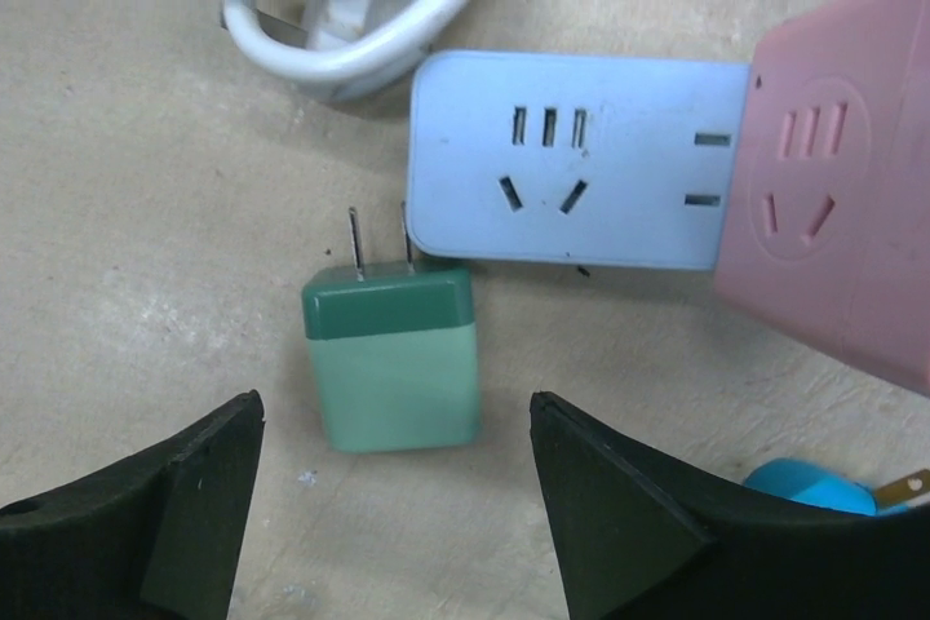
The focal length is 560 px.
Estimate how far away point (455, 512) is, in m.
0.174
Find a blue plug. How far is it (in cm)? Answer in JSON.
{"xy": [815, 488], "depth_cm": 15.2}
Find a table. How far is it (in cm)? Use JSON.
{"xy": [41, 233], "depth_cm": 15.8}
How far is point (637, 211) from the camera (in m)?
0.123
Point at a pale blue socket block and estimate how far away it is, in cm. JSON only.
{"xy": [576, 160], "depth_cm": 12.1}
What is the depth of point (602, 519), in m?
0.100
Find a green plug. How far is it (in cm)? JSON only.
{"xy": [392, 368], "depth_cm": 13.9}
